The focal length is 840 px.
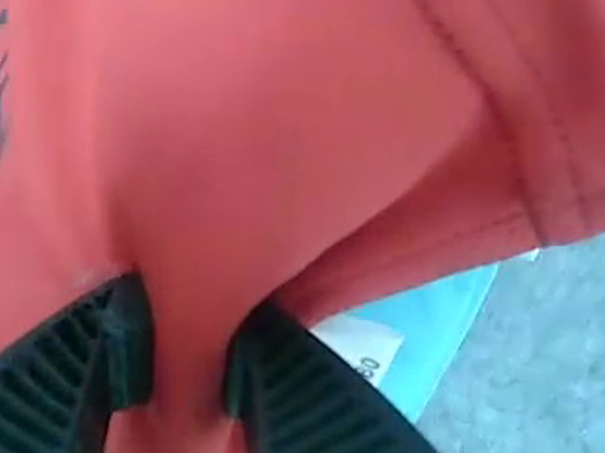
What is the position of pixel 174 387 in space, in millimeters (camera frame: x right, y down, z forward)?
(-20, 25, 133)

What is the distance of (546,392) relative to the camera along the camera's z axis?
0.287m

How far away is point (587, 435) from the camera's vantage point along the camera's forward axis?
29.6 cm

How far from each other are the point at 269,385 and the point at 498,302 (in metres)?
0.176

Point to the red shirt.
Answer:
(252, 45)

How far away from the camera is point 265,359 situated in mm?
114

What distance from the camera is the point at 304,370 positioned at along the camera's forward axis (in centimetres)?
11.1

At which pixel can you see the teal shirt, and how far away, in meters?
(422, 330), 0.231 meters

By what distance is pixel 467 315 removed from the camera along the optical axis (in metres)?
0.235

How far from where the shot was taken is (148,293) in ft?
0.433

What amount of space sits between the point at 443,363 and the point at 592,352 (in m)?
0.072

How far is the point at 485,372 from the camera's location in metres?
0.280

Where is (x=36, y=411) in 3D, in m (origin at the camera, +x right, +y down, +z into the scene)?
(-0.031, 0.022, 0.097)

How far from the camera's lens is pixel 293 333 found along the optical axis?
120 mm
